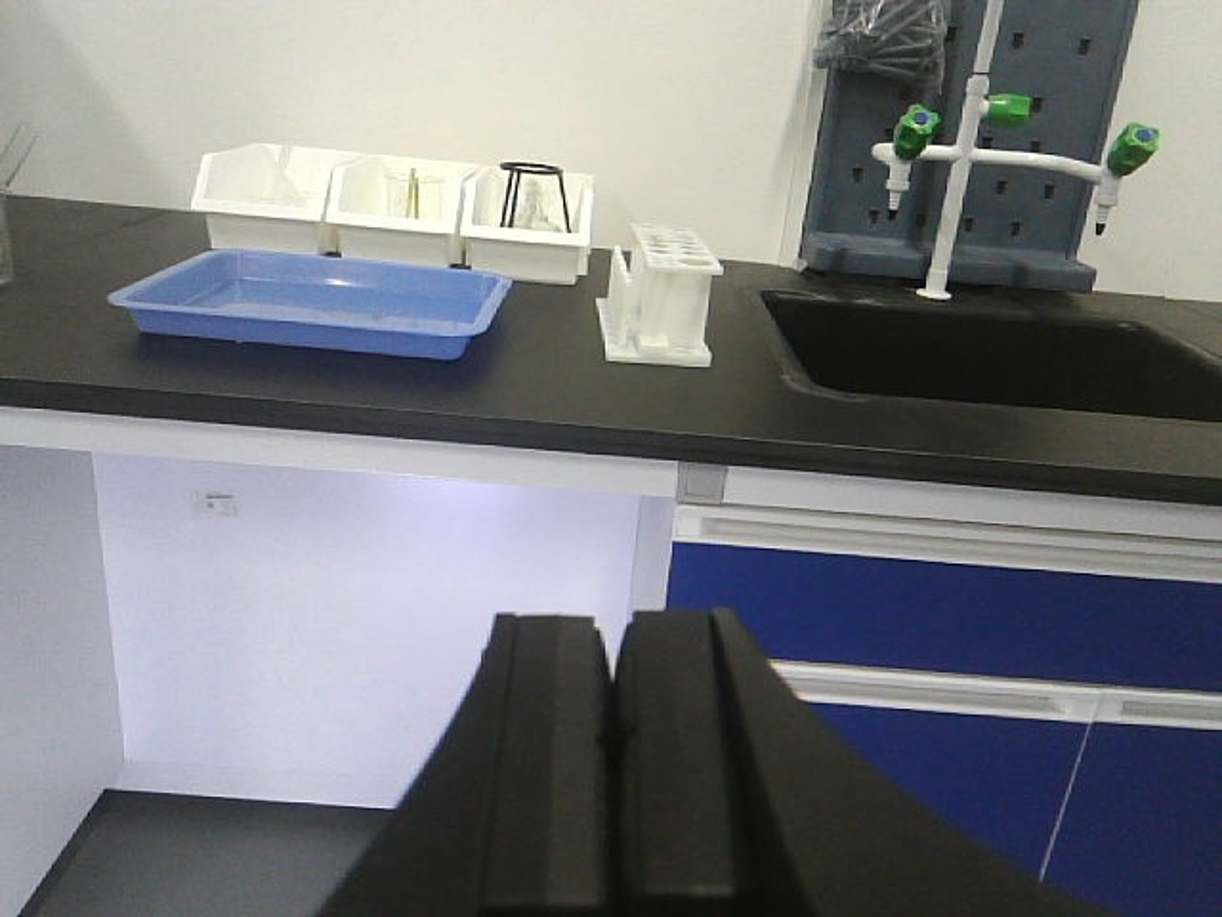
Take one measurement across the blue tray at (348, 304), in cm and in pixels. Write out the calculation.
Actual span ≈ 32.9 cm
Edge pixels: (130, 285), (491, 317)
Span in the image = √((491 - 130)² + (317 - 285)²) = 362 px
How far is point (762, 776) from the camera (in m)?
0.082
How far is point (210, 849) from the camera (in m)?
1.217
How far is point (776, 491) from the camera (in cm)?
75.9
